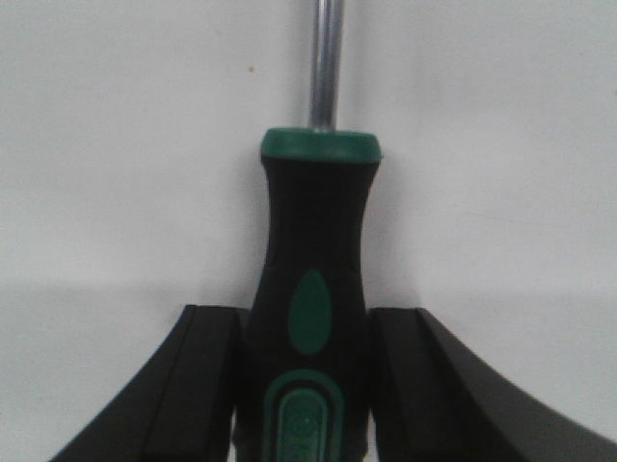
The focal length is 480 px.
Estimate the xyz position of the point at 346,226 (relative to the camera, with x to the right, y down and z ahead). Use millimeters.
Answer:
(8, 2, 99)

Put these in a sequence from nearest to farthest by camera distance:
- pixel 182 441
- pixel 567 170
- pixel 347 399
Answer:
pixel 182 441 → pixel 347 399 → pixel 567 170

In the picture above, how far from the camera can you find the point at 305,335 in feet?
0.318

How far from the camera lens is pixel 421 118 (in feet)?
0.378

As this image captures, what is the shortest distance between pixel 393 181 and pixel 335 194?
0.088ft

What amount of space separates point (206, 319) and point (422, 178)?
61mm

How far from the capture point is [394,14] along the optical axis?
4.33 inches

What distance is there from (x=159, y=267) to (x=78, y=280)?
21mm

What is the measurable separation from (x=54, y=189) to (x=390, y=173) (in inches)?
3.25

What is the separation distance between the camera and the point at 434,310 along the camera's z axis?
0.124 meters

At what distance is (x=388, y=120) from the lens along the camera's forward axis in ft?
0.378

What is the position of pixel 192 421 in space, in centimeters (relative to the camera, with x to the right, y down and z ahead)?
(-1.7, 3.1, 7.2)

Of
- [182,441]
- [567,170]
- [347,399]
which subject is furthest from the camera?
[567,170]

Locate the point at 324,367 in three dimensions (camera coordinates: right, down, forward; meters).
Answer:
(0.003, 0.031, 0.097)

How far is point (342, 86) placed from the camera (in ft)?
0.371

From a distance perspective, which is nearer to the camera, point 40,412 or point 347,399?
point 347,399

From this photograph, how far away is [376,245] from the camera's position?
0.120 meters

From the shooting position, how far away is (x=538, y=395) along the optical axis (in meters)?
0.134

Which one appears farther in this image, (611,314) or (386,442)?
(611,314)

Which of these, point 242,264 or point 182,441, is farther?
point 242,264

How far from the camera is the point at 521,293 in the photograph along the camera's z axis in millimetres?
125

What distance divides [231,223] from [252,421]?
0.152 ft
